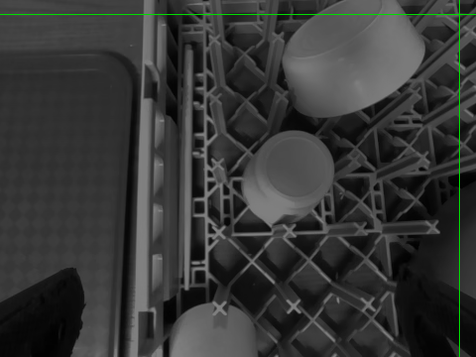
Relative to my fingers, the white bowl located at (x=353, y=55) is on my right.
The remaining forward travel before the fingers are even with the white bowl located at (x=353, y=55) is 7.1 inches.
